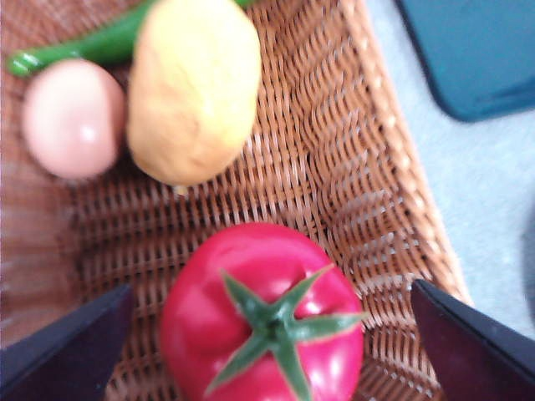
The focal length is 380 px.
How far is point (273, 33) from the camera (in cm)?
24.3
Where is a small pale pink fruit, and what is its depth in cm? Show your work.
Pixel: (74, 117)
Edges: (73, 59), (73, 179)
Apparent size = 179 - 59 = 120 px
True size ≈ 5.6 cm
Depth = focal length · true size / apparent size = 380 · 5.6 / 120 = 17.7 cm
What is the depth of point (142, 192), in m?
0.205
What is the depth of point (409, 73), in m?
0.263
